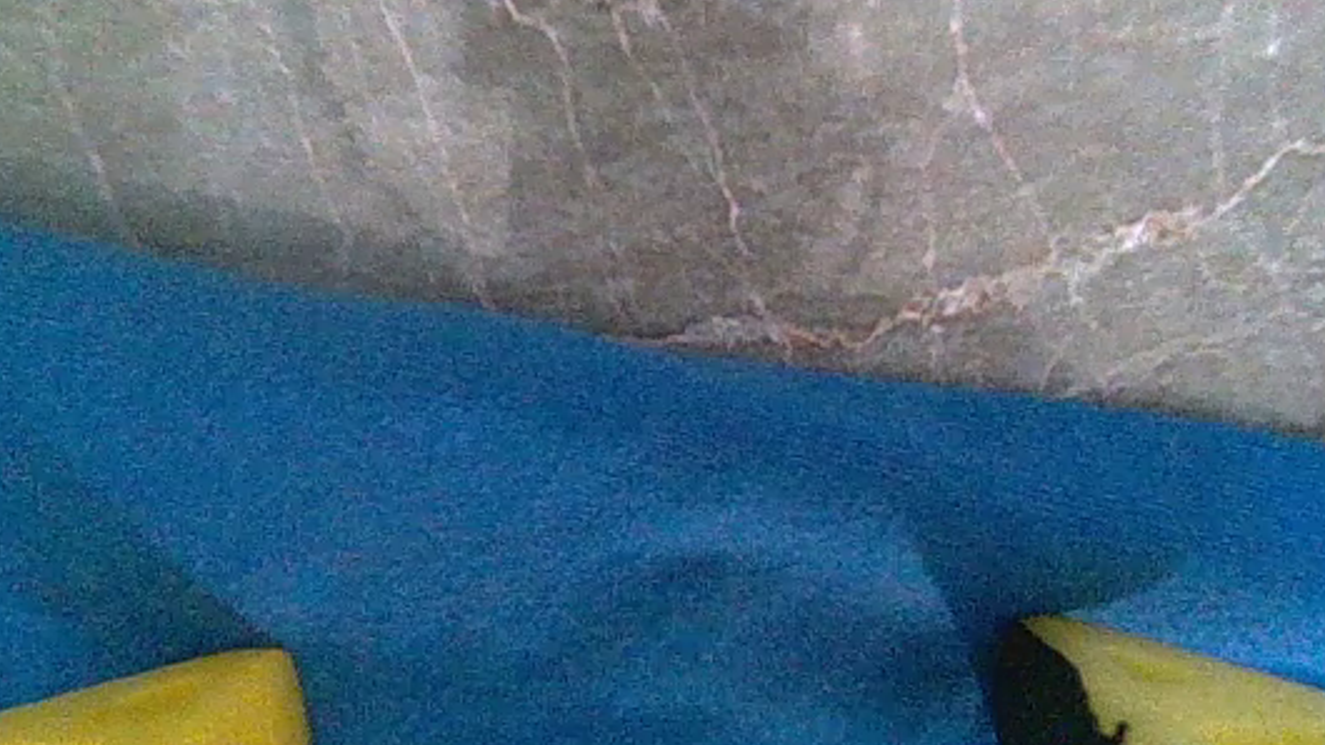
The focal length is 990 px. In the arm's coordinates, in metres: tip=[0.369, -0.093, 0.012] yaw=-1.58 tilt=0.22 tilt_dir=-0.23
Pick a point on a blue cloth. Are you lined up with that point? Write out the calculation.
Blue cloth: at (638, 621)
Spot straight below the gripper: (642, 668)
Gap right in the image ≈ 0.000 m
Gap up in the image ≈ 0.006 m
Image right, in the arm's axes = (cos(yaw), sin(yaw)) = (cos(-1.58), sin(-1.58)) = (-0.009, -1.000)
Image up, in the arm's axes = (-sin(yaw), cos(yaw)) = (1.000, -0.009)
Move = gap right * image right + gap up * image up = 0.000 * (-0.009, -1.000) + 0.006 * (1.000, -0.009) = (0.006, 0.000) m
New position = tip + move = (0.369, -0.093) + (0.006, 0.000) = (0.375, -0.093) m
Distance to move = sqrt(0.006^2 + 0.000^2) = 0.006 m
Lined up (within 0.02 m)? 0.006 < 0.02, so yes
